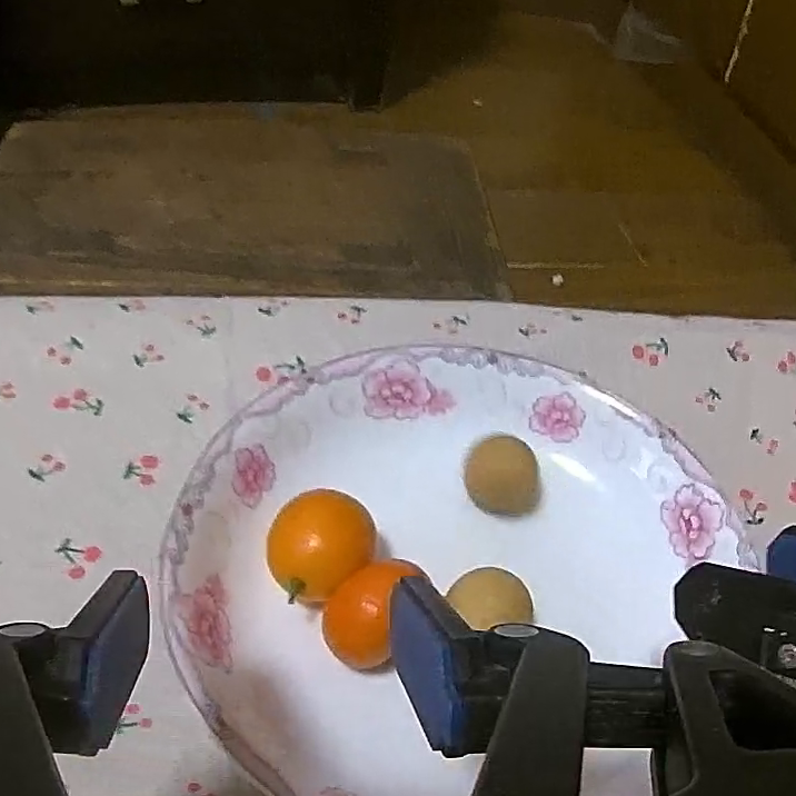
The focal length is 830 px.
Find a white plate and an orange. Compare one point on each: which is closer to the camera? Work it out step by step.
White plate: pixel (385, 426), depth ~ 29.5 cm
Orange: pixel (322, 536), depth ~ 23.9 cm
Comparison: 23.9 < 29.5
Closer to the camera: orange
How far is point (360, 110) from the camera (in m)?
1.002
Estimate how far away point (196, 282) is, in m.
0.373
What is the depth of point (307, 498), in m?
0.246
